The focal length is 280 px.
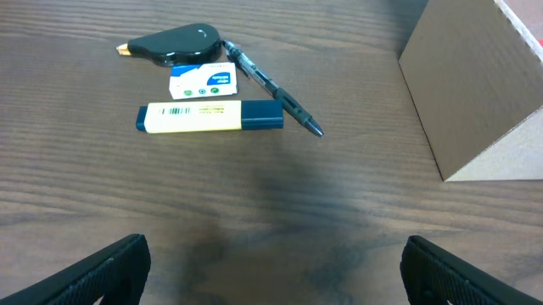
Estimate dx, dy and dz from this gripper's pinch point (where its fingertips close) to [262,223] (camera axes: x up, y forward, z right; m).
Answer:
(-0.014, 0.094, -0.007)

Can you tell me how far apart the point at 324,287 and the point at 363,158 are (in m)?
0.101

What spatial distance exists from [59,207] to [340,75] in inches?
9.90

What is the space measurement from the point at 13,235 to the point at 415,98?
0.323m

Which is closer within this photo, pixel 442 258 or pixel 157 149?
pixel 442 258

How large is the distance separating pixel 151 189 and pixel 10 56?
21.5 centimetres

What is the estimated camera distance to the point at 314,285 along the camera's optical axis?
17.0cm

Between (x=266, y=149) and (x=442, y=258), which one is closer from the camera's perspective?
(x=442, y=258)

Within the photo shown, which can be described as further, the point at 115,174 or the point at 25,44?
the point at 25,44

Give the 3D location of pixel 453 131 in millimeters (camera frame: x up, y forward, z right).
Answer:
(15, 196, 129)

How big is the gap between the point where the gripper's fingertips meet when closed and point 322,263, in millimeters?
95

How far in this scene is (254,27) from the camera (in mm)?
297

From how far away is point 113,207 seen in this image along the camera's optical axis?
0.191 metres

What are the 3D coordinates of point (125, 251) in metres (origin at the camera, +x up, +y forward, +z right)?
(-0.029, 0.081, -0.044)

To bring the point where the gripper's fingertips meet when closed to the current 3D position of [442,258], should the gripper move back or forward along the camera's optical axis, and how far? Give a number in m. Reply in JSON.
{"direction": "back", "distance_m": 0.020}

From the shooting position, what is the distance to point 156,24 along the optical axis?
0.295 meters

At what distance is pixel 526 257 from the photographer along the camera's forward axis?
18.2cm

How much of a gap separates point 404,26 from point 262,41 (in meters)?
0.160

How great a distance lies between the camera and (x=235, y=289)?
16.8cm

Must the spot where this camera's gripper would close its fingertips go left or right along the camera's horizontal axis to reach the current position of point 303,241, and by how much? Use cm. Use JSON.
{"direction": "right", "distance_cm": 2.1}

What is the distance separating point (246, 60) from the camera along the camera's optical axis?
257 millimetres

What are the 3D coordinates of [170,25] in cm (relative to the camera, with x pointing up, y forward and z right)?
(13.7, 29.4, -11.2)

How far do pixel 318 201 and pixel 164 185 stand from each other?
11.3 centimetres

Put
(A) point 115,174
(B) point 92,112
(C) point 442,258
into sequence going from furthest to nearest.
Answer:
(B) point 92,112 → (A) point 115,174 → (C) point 442,258

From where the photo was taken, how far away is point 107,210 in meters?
0.190

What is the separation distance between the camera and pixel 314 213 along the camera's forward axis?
7.61 inches

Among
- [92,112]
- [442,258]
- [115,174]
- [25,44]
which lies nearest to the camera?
[442,258]
